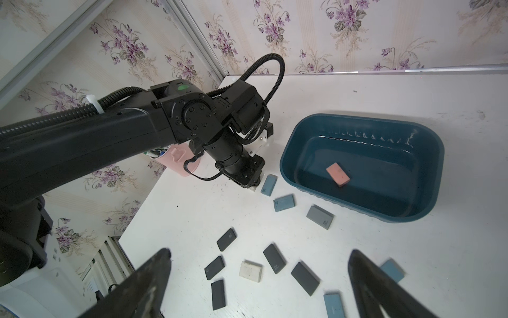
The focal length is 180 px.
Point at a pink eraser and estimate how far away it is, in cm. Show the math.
Location: (336, 171)
Endpoints: (330, 166), (345, 183)
Apparent size = sqrt((345 - 330)^2 + (183 - 166)^2) = 23 px
Actual size ≈ 4.4 cm
Depth = focal length * actual size / apparent size = 180 * 4.4 / 23 = 34.4 cm
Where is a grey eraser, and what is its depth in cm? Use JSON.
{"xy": [320, 215], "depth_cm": 34.8}
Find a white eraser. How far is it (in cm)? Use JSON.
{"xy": [249, 269], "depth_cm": 36.1}
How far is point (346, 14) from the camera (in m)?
0.42
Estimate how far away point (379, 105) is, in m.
0.41
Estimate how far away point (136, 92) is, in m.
0.24
